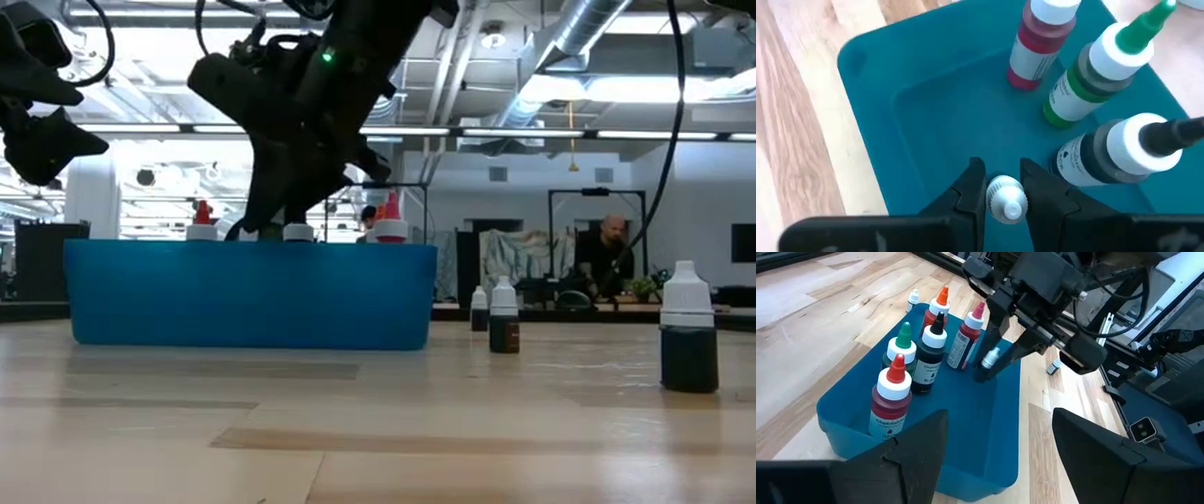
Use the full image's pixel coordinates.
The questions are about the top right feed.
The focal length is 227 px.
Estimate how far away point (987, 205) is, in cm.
8.9
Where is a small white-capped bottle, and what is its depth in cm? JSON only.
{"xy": [1006, 200], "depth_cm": 8.3}
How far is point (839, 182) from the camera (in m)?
0.19
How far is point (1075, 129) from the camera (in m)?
0.20
